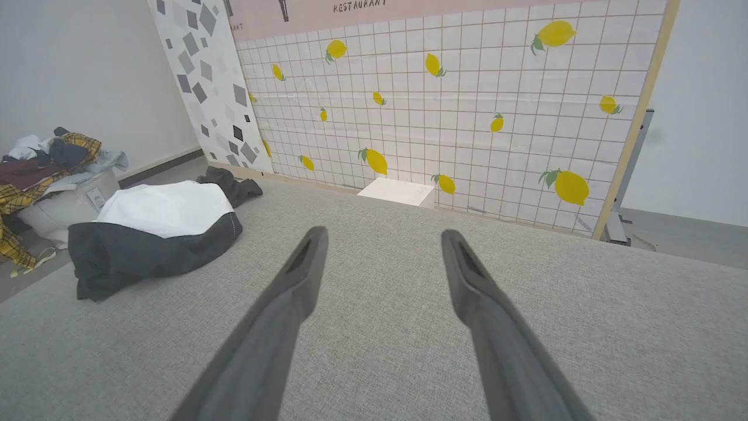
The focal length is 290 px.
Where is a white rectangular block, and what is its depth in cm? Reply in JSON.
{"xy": [411, 193], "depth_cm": 92.9}
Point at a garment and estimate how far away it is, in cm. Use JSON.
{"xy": [165, 227], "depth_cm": 34.6}
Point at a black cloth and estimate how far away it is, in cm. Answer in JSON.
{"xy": [242, 190], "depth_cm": 48.8}
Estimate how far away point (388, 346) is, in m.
0.224
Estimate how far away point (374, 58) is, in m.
0.843
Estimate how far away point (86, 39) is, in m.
1.354
